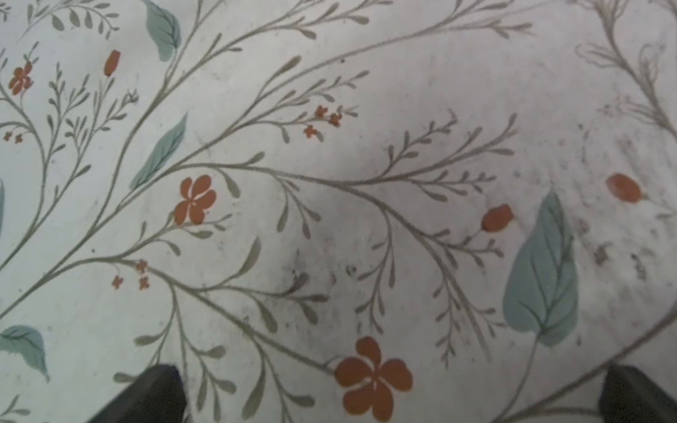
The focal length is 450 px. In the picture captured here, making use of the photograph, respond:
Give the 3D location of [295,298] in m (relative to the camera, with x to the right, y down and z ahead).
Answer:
(-0.011, 0.021, 0.134)

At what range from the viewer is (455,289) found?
0.116m

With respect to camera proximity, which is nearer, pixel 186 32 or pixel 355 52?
pixel 355 52

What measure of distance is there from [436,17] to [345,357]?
93mm

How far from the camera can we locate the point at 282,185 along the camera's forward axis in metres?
0.140

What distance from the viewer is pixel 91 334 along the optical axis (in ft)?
0.529

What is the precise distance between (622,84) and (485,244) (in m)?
0.052

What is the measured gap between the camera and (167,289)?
0.498ft

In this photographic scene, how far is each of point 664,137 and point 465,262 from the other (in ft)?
0.184

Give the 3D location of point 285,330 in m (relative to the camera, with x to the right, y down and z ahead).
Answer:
(-0.013, 0.029, 0.134)

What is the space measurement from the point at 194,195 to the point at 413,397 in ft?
0.288

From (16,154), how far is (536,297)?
0.194m

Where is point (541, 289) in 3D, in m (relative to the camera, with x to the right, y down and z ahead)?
(0.049, 0.017, 0.107)

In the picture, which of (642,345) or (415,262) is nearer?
(642,345)

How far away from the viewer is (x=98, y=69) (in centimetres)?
18.1

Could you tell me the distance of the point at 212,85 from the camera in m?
0.157

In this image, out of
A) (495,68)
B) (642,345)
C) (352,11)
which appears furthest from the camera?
(352,11)

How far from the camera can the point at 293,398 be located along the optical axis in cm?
13.0

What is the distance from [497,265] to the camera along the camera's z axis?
0.112 metres

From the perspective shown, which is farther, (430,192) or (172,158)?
(172,158)

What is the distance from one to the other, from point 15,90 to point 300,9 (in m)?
0.129

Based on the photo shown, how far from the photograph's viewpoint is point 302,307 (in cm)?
13.2

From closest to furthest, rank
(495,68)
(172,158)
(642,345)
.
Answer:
(642,345) → (495,68) → (172,158)
